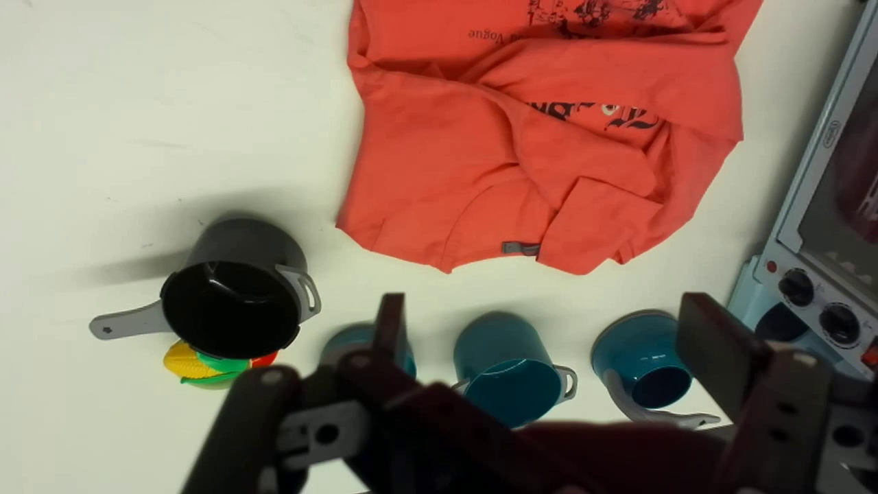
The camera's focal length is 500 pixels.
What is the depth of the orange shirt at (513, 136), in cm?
48.2
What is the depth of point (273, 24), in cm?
39.4
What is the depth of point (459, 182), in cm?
48.4
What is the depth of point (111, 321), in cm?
44.7
